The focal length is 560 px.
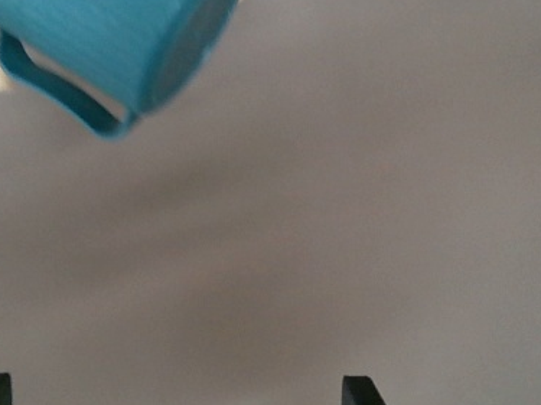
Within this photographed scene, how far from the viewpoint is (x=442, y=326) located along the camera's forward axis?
23.93 inches

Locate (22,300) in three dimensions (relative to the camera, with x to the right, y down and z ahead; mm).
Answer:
(-222, 88, 485)

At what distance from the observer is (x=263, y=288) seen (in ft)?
1.776

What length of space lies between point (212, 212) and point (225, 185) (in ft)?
0.091

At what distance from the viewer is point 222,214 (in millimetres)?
505

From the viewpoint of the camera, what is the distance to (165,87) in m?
0.210

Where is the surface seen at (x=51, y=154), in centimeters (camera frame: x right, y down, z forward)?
(-18.3, -4.0, 45.0)

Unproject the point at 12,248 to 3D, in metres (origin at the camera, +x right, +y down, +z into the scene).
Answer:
(-0.224, 0.040, 0.467)

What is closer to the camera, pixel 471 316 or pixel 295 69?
pixel 295 69

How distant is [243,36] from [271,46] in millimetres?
26

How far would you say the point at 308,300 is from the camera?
0.558 m

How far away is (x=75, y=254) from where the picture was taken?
19.02 inches

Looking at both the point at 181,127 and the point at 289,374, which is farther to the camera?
the point at 289,374

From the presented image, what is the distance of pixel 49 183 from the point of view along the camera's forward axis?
45.7 cm

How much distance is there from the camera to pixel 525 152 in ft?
1.846

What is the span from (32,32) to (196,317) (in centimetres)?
38.5

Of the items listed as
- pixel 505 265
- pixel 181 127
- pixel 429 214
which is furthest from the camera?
pixel 505 265

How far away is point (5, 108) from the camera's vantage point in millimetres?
428

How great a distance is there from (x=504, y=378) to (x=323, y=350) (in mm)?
219

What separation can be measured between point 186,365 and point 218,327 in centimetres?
5.0

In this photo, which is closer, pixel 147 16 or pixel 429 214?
pixel 147 16

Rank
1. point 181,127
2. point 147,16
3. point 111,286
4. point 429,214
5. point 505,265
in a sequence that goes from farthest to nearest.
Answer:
point 505,265 > point 429,214 > point 111,286 > point 181,127 > point 147,16

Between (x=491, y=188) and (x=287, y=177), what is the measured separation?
20.7cm
